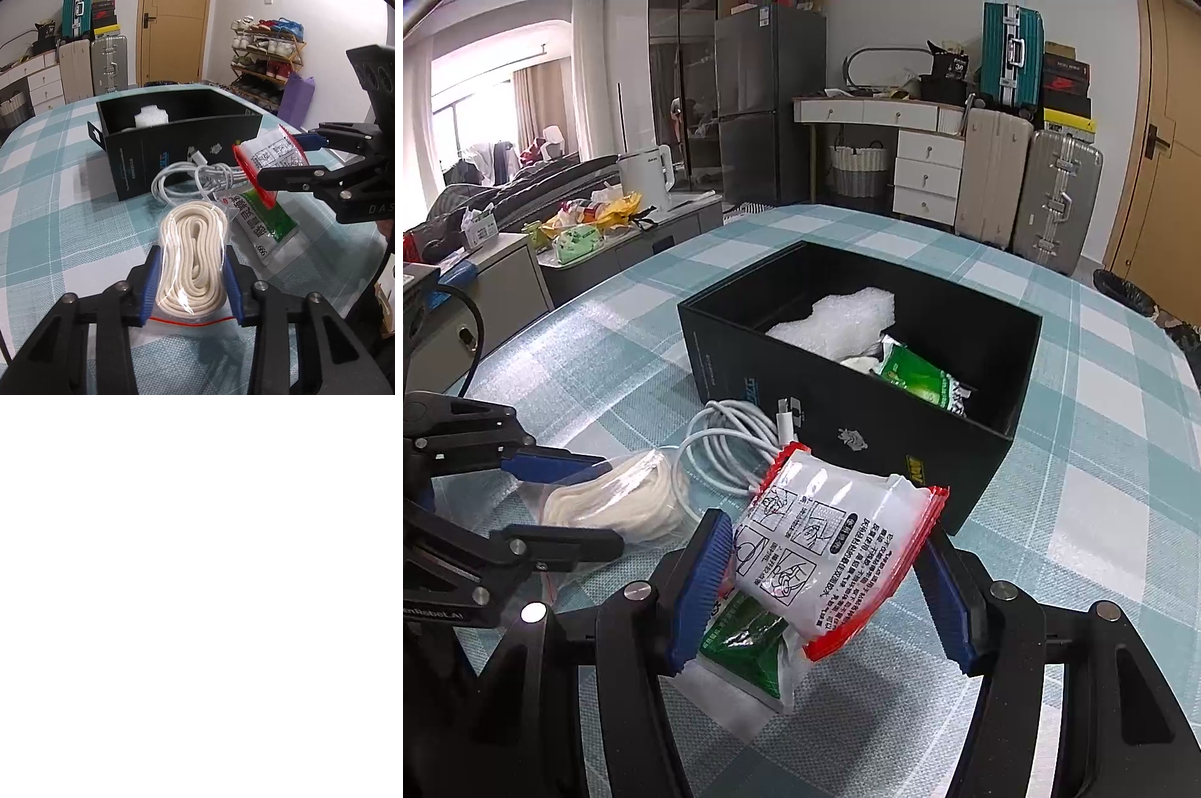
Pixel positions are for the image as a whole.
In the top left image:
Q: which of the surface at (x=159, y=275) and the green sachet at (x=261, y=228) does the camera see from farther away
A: The green sachet at (x=261, y=228) is farther.
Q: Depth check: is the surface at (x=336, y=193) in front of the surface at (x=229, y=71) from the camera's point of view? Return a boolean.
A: true
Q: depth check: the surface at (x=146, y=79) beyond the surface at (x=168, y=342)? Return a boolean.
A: true
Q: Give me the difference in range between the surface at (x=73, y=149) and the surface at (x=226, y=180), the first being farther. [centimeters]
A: Close to 6.0 centimeters.
